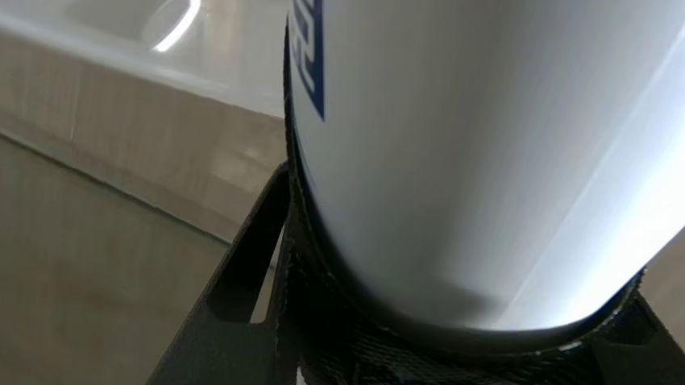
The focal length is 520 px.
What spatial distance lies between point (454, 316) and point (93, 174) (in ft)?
2.481

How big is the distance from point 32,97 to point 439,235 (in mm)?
821

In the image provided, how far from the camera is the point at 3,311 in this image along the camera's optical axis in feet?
3.136

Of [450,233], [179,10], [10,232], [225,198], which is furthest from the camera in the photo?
[10,232]

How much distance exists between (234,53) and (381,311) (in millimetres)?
226

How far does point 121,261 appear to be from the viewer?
31.90 inches

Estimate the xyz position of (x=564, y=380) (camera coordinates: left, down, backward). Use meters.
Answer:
(-0.036, 0.031, -0.082)

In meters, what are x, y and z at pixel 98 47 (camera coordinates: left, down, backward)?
(0.139, -0.083, -0.302)

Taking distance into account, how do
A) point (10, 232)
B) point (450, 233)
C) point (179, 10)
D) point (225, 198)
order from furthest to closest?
point (10, 232), point (225, 198), point (179, 10), point (450, 233)

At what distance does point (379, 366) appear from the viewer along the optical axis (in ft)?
0.271

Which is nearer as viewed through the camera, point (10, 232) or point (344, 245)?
point (344, 245)

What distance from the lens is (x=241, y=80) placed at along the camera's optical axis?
0.279m

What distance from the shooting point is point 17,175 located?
2.555 ft

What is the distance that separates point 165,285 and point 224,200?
0.200m

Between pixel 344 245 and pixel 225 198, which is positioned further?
pixel 225 198

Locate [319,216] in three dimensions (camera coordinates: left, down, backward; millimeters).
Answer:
(3, 3, -76)

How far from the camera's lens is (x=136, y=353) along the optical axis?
893 mm

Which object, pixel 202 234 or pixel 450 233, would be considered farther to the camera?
pixel 202 234

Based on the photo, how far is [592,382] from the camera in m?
0.075

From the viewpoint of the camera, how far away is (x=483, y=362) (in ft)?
0.246

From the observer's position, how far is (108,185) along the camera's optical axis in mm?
736

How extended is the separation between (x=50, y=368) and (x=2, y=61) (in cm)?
58.0
